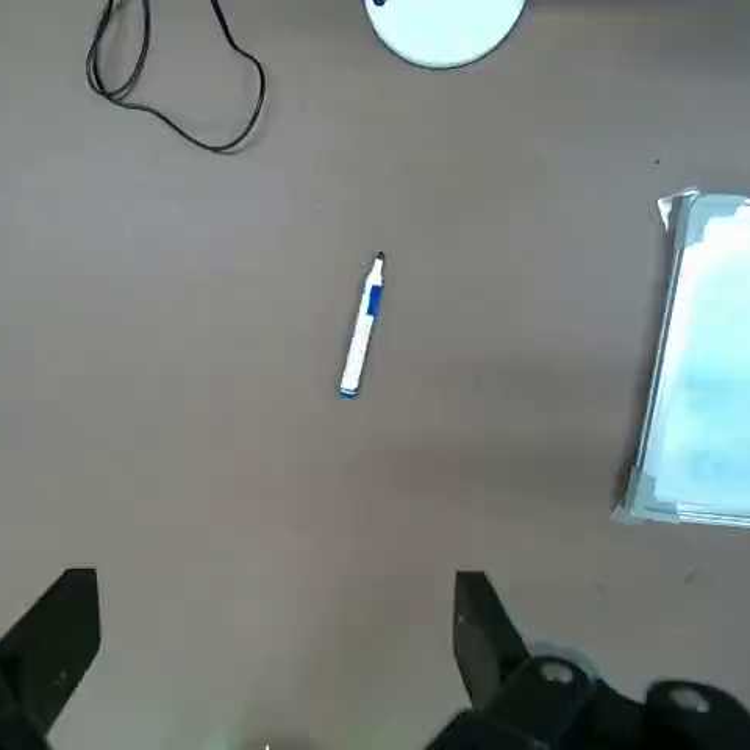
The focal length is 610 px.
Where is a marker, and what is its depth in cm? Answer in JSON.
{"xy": [374, 282], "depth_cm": 55.5}
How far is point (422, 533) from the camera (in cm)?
59.5
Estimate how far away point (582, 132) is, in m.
0.528
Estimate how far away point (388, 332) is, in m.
0.567
